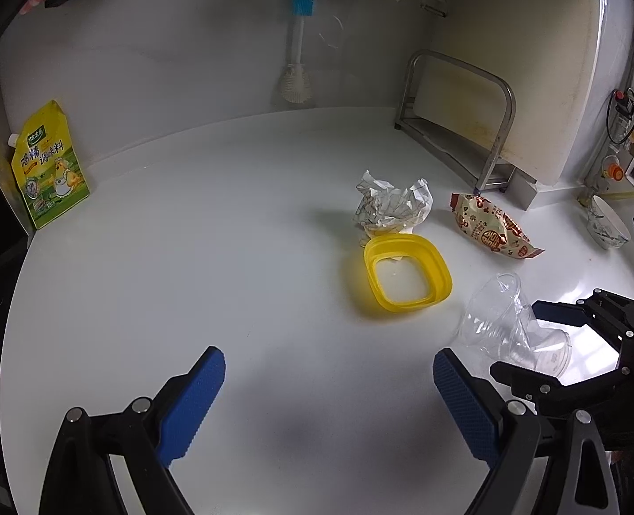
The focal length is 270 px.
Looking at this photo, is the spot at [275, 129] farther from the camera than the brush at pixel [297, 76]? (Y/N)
Y
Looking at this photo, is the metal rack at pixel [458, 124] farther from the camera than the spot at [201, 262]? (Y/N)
Y
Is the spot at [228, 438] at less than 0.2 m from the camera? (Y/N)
Y
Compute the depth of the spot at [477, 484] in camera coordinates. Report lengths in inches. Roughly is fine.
Estimated at 4 in.
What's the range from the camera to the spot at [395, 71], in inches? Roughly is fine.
Its depth is about 15 in.
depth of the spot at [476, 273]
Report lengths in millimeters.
About 233 mm from the camera.
